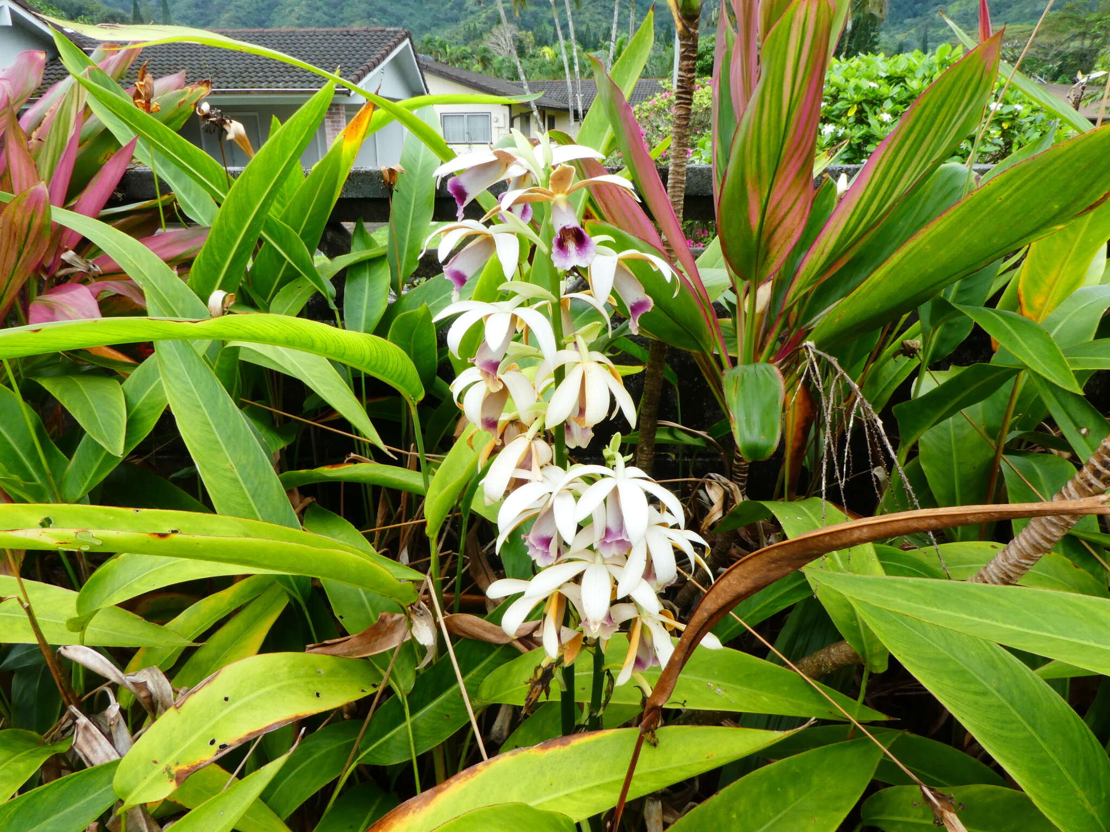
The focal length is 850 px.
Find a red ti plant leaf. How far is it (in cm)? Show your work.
Position in the image: (654, 190)
Edge pixels: (591, 57), (727, 359)
Apparent span = √((727 − 591)² + (359 − 57)²) = 331 px
Actual span ≈ 33.8 cm
Distance from the camera = focal length × actual span ÷ apparent span = 850 × 33.8 ÷ 331 = 86.8 cm
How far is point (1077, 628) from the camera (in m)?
0.55
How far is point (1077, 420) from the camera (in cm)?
87.1
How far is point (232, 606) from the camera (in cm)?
85.5
